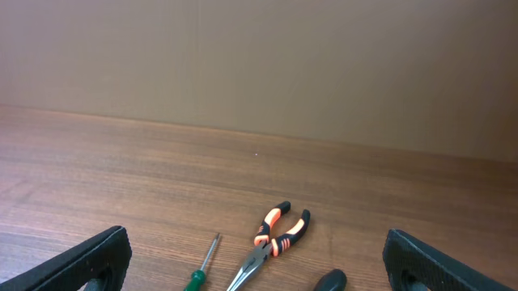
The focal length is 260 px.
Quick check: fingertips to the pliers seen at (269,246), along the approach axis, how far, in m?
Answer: 0.164m
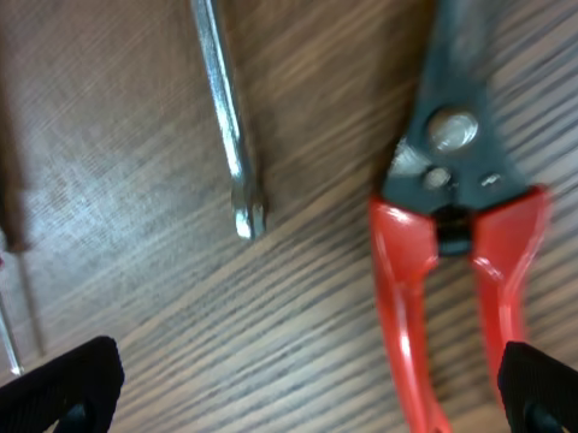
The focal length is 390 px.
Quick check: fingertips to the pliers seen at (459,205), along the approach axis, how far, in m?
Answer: 0.032m
